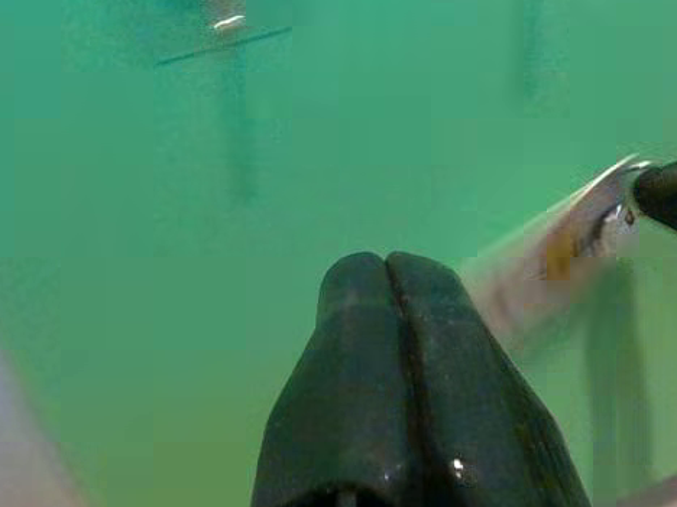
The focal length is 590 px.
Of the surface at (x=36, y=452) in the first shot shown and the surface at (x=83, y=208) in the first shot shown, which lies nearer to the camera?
The surface at (x=83, y=208) in the first shot shown
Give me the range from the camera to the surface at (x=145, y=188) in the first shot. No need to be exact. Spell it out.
Seventeen centimetres
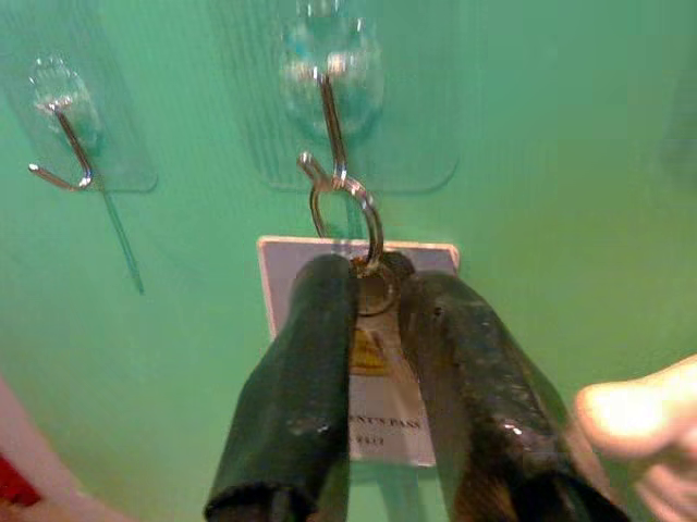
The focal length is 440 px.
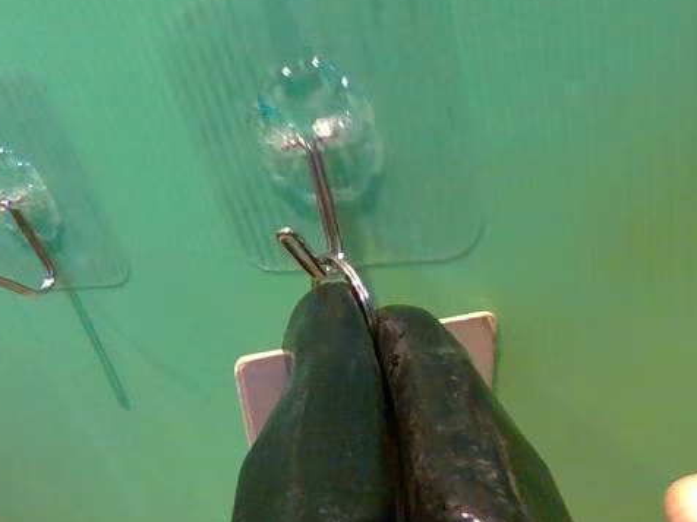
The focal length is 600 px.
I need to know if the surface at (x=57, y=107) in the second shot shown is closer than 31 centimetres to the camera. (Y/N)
Y
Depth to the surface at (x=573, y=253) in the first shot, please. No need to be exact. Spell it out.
Twenty-one centimetres
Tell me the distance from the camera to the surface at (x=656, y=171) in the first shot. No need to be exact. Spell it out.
Nineteen centimetres
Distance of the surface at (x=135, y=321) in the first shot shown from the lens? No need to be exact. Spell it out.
Nineteen centimetres
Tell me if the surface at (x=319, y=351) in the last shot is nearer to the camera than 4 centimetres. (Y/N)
N
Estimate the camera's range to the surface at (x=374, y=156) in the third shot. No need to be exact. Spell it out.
Twelve centimetres
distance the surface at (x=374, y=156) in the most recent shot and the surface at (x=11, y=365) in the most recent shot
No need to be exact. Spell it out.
Fifteen centimetres
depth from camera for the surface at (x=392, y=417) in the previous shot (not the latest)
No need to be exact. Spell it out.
Thirteen centimetres
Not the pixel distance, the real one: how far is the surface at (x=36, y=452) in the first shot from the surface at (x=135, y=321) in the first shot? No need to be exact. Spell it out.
Seven centimetres
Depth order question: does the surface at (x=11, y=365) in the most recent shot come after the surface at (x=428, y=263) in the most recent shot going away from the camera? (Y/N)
Y
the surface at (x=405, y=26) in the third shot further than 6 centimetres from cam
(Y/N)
Y
